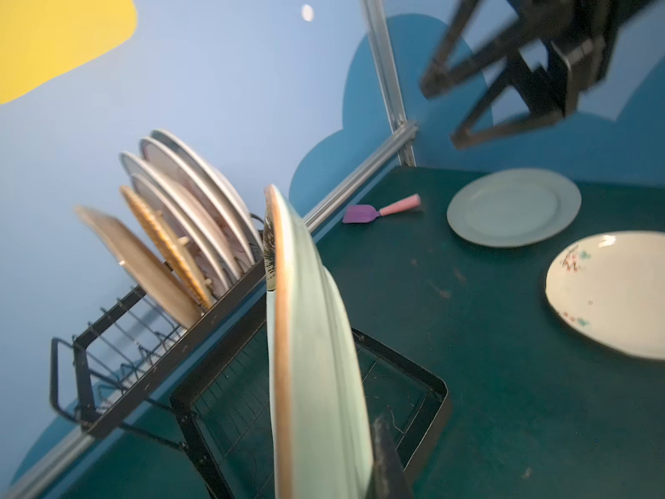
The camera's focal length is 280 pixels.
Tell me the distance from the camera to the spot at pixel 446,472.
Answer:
310 millimeters
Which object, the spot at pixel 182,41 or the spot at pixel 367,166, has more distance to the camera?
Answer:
The spot at pixel 367,166
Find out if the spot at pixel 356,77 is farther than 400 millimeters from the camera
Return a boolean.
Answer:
True
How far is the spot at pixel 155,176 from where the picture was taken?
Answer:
298 millimeters
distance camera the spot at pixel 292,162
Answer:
690 millimeters
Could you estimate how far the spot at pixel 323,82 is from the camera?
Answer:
699 millimeters
